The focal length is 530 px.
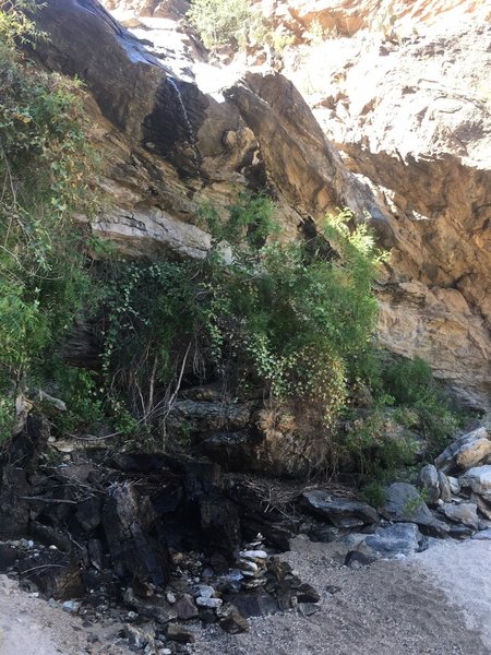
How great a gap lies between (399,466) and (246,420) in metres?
2.44

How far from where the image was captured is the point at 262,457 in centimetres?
702

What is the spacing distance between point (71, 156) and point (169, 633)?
4.60 meters

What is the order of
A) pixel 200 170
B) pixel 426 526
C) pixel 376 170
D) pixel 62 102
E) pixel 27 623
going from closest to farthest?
1. pixel 27 623
2. pixel 62 102
3. pixel 426 526
4. pixel 200 170
5. pixel 376 170

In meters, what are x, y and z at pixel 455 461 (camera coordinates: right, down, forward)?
(3.17, 2.02, 8.05)

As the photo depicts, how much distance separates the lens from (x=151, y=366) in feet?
23.7

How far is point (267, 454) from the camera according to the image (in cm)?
704

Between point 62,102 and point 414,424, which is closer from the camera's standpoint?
point 62,102

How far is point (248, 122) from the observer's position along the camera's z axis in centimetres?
827

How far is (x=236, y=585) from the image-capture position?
16.7ft

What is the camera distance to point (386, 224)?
33.9ft

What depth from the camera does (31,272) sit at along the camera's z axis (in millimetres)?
5113

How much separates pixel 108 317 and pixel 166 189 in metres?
2.16

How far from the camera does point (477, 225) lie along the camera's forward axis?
1054 centimetres

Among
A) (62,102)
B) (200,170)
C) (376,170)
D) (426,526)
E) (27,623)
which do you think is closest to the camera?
(27,623)

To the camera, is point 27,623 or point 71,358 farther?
point 71,358

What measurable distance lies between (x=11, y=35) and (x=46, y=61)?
1451mm

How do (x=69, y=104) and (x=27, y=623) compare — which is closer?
(x=27, y=623)

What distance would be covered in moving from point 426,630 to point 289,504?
7.87 ft

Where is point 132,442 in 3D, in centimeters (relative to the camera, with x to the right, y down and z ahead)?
(-143, 145, 673)

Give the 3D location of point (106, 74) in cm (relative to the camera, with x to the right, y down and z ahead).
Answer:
(-184, -334, 704)

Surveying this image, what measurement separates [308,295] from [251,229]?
4.91 ft

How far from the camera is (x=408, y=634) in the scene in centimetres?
442
